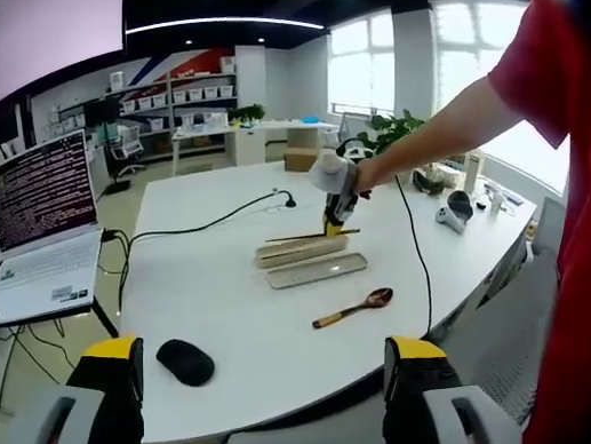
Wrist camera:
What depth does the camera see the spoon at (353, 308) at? Approximately 43.2 cm.
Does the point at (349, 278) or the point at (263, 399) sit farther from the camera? The point at (349, 278) is farther.
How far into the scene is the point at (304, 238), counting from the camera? About 62.1 cm from the camera.
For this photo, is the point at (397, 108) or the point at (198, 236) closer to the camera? Pretty sure it's the point at (198, 236).
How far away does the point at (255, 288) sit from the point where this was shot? About 48.7 cm from the camera.
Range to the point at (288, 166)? Around 115.7 cm.
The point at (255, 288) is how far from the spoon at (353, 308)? Roughly 20.5 cm.
